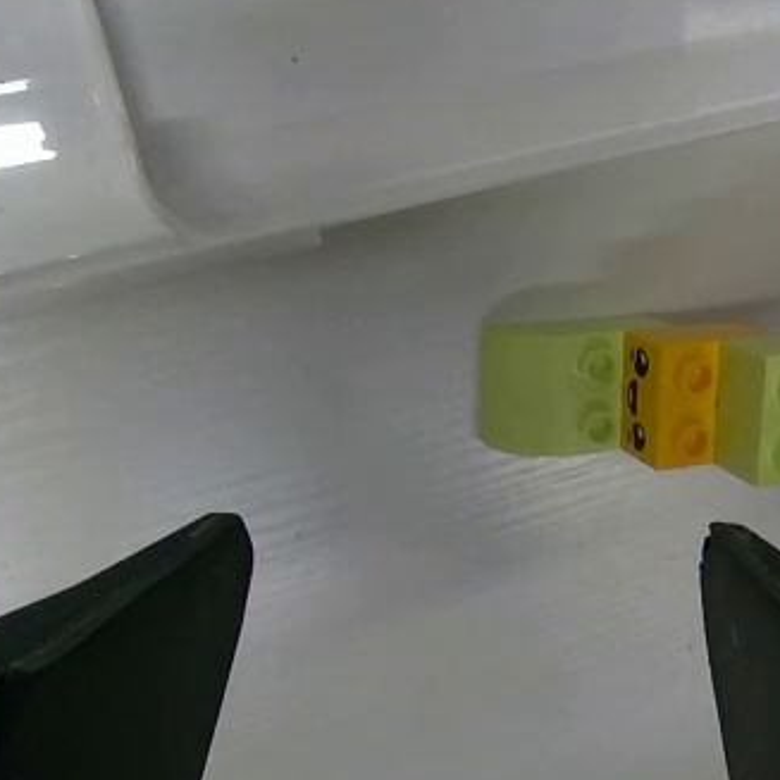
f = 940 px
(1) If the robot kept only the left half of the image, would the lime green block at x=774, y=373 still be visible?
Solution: no
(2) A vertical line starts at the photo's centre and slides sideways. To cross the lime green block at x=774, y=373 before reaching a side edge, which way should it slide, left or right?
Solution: right
